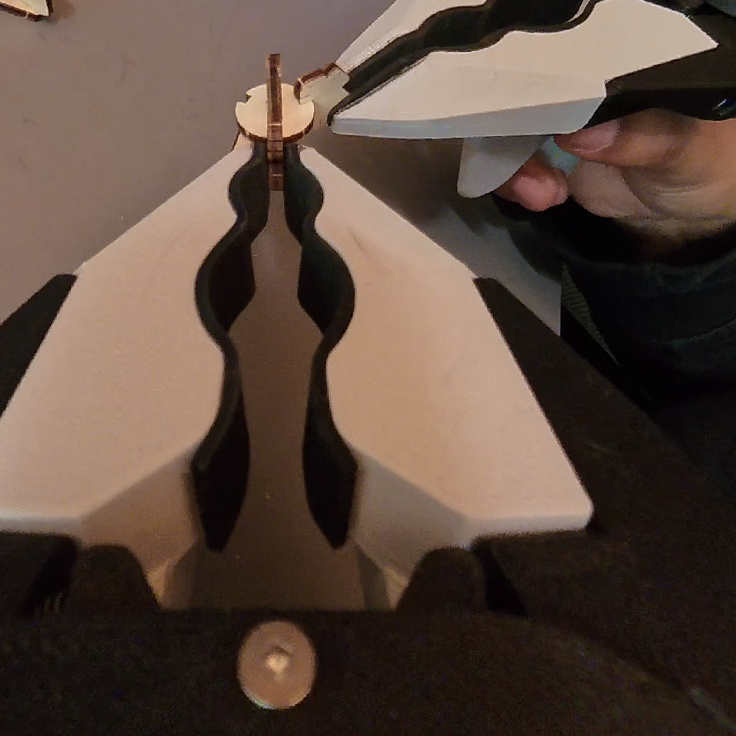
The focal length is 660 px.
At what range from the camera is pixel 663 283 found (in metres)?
0.28

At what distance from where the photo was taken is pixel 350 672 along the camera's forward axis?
0.187ft

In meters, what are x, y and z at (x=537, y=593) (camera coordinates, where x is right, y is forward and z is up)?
(0.014, 0.067, -0.018)

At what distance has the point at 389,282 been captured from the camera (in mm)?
95

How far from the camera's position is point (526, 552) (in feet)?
0.23

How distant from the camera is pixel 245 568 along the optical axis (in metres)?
0.17

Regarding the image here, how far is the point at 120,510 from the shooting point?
0.07 m

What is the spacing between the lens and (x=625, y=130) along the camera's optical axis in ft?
0.65

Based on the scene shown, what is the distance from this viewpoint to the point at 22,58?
15.7cm

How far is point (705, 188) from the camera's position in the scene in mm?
237
